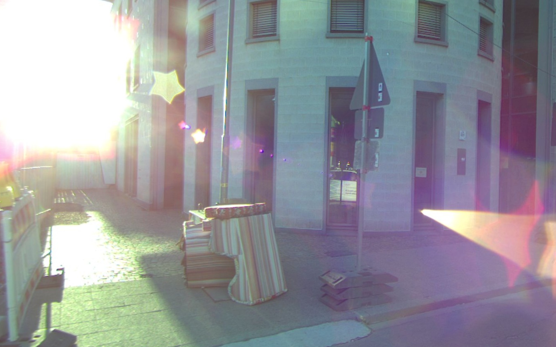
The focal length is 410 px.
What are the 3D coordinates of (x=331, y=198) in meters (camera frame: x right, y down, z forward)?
(1.49, 0.67, 11.23)

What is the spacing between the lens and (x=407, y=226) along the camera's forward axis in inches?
347

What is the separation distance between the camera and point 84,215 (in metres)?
11.5

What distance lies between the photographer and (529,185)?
12.6m

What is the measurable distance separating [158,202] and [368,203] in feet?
26.8

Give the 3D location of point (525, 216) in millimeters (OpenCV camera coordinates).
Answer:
(7537, 1264, 11866)

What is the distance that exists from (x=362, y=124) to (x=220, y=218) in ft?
6.31

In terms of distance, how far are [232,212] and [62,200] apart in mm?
13998

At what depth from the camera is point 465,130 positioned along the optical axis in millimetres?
9336

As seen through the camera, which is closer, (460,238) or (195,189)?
(460,238)

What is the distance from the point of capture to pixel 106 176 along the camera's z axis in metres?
24.3

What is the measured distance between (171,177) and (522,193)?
17.7 meters

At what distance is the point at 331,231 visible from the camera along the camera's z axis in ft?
28.3

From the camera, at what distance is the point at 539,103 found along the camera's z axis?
419 inches

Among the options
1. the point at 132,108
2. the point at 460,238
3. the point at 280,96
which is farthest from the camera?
the point at 132,108

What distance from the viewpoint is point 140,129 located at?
1530cm

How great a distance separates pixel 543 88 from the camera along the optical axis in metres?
10.5

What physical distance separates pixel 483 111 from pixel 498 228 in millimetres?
2869

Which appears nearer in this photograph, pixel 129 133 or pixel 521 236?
pixel 521 236

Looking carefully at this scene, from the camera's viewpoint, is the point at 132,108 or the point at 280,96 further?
the point at 132,108

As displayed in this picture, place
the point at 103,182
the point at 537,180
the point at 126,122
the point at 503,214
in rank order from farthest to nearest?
the point at 103,182 > the point at 126,122 > the point at 503,214 > the point at 537,180

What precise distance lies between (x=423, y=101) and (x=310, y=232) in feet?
16.3

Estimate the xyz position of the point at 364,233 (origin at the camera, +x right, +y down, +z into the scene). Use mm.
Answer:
(1853, 1232, 8569)
